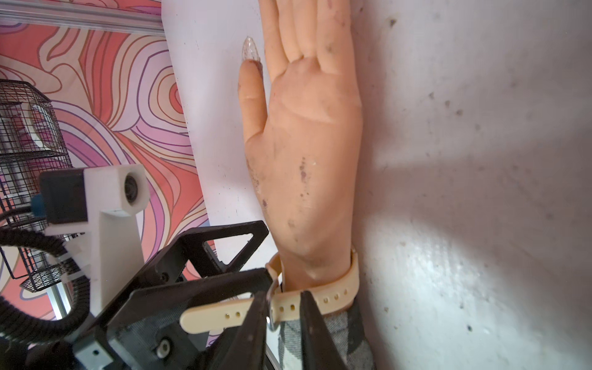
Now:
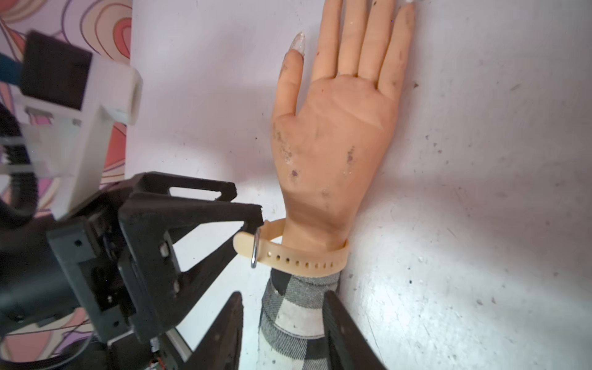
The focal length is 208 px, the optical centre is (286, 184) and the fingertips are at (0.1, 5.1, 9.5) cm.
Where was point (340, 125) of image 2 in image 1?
[292, 133]
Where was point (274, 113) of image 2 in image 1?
[244, 139]
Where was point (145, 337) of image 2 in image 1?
out of view
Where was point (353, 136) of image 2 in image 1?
[302, 143]
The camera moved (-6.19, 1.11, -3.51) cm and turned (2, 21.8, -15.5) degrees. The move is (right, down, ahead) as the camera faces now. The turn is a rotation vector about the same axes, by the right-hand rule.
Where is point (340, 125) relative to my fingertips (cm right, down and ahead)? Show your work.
In image 1: (292, 133)
Lens distortion: small
Without the rotation = (292, 133) rotated by (-2, -21.8, 15.5) degrees = (225, 131)
Shift in x = 225 - 340 = -115 px
Pixels from centre = 225 - 286 = -61 px
Depth = (focal length * move right - pixels from centre * move ahead) / shift = (208 * (-6.19) - (-61) * (-3.51)) / (-115) = (-1287.52 - 214.11) / (-115) = -1501.63 / (-115) = 13.1 cm
Right of the camera: about 3.4 cm
Down from the camera: about -3.4 cm
Offset = (right, down, depth) - fingertips = (3.4, -3.4, 13.1) - (0.1, 5.1, 9.5) = (3.3, -8.5, 3.6) cm
Between the fingers? no
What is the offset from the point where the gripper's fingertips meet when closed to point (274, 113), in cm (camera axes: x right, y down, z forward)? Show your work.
In image 1: (244, 139)
Lens distortion: small
Without the rotation = (244, 139) rotated by (-2, -21.8, 15.5) degrees = (168, 117)
Shift in x = 168 - 274 = -106 px
Pixels from centre = 168 - 286 = -118 px
Depth = (focal length * move right - pixels from centre * move ahead) / shift = (208 * (-6.19) - (-118) * (-3.51)) / (-106) = (-1287.52 - 414.18) / (-106) = -1701.7 / (-106) = 16.1 cm
Right of the camera: about -0.9 cm
Down from the camera: about -5.1 cm
Offset = (right, down, depth) - fingertips = (-0.9, -5.1, 16.1) - (0.1, 5.1, 9.5) = (-1.0, -10.2, 6.6) cm
Between the fingers? no
